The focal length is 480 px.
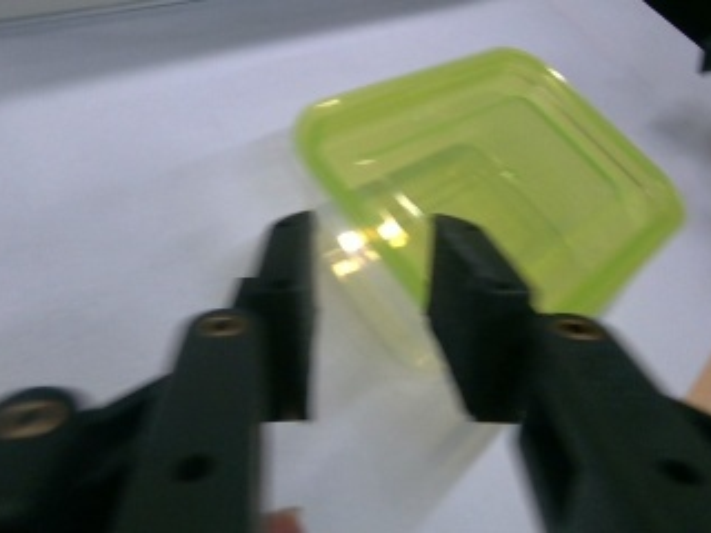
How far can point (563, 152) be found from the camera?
0.284 m

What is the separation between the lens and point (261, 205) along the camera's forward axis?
19.7 cm

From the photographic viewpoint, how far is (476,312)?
83 millimetres

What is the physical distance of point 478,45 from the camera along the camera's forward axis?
1.060 feet

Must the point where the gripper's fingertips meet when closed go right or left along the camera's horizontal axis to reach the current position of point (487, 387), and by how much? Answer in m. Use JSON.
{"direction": "right", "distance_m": 0.022}

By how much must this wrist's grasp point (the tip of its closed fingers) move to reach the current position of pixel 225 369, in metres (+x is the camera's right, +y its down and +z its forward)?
(-0.019, 0.019, -0.042)

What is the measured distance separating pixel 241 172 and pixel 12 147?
0.274 ft

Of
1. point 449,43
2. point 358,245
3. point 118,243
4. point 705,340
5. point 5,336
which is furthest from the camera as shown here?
point 449,43

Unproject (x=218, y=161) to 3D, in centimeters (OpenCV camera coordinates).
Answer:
(-5.8, -4.4, 20.1)

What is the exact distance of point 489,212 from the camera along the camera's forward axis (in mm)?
238

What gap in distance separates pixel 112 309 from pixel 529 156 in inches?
8.83

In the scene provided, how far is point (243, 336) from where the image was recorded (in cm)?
7.2

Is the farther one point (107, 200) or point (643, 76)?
point (643, 76)

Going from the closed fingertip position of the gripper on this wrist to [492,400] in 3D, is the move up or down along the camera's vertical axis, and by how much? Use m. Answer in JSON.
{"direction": "down", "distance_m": 0.029}

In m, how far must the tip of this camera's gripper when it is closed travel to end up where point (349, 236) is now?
0.096

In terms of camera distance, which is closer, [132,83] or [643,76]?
[132,83]

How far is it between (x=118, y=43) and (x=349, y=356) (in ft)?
0.579

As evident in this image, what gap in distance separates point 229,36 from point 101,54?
0.212 ft

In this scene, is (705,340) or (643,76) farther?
(643,76)

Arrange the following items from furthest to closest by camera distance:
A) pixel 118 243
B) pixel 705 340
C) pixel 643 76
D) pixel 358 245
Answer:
1. pixel 643 76
2. pixel 705 340
3. pixel 358 245
4. pixel 118 243

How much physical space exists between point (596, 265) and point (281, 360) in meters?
0.208

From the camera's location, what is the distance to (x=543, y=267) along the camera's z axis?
0.231 meters

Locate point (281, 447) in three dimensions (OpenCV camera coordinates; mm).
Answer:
(-23, 57, 150)

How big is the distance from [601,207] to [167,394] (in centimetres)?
26.6

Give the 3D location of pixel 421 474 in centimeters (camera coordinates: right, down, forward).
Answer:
(2.2, 6.9, 16.1)

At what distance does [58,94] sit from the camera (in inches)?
7.49

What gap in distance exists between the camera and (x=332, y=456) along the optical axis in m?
0.154
